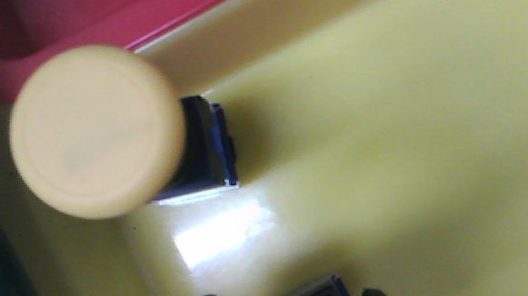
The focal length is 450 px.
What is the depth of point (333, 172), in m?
0.174
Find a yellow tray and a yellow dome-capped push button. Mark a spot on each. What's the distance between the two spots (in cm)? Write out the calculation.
Yellow tray: at (406, 130), depth ≈ 17.2 cm
Yellow dome-capped push button: at (97, 127), depth ≈ 9.9 cm
Offset in the image plane ≈ 8.8 cm
Depth offset = 17.2 - 9.9 = 7.3 cm
Straight-line distance = √(offset in the image plane² + depth offset²) = √(8.8² + 7.3²) = 11.4 cm
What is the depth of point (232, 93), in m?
0.176
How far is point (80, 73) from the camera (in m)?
0.100
